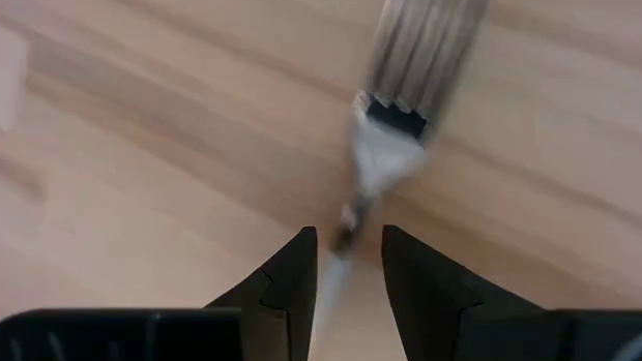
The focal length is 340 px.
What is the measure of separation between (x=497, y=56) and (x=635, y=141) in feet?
0.15

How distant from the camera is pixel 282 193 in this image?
122mm

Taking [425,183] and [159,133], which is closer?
[425,183]

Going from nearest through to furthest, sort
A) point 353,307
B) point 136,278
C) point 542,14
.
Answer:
point 542,14 → point 353,307 → point 136,278

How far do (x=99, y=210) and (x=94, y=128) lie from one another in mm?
35

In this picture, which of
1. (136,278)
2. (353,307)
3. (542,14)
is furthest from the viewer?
(136,278)

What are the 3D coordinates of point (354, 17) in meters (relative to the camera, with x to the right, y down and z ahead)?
(0.011, -0.054, 0.110)

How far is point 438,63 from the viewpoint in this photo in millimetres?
105

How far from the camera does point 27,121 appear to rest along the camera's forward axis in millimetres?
147

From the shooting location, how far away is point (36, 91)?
144 mm

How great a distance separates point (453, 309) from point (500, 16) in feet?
0.29

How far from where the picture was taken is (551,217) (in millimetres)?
103

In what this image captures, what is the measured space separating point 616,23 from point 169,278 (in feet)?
0.57

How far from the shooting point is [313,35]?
114 millimetres

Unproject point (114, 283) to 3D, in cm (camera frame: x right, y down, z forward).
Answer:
(-9.0, 4.5, 14.5)

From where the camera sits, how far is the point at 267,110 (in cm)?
12.0

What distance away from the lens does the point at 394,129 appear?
110 millimetres

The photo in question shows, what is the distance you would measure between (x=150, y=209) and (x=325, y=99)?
0.275 ft

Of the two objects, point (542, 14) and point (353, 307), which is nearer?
point (542, 14)

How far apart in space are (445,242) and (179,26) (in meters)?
0.12

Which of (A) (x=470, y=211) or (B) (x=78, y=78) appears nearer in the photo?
(A) (x=470, y=211)

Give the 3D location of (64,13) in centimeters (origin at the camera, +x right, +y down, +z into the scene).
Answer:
(-10.5, -6.8, 13.6)

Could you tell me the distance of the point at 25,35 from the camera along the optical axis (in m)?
0.14
